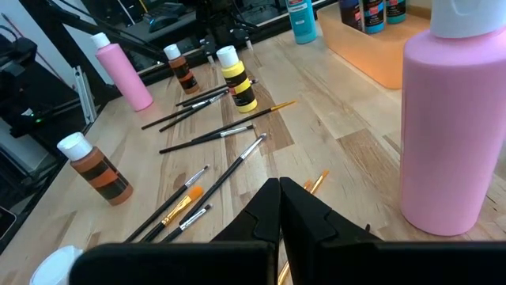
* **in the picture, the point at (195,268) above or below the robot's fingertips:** below
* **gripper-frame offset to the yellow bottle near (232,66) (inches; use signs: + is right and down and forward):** [-1.9, -1.1, 11.2]
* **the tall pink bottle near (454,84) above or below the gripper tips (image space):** above
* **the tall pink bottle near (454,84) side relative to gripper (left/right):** right
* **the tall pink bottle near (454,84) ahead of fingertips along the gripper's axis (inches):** 0.9
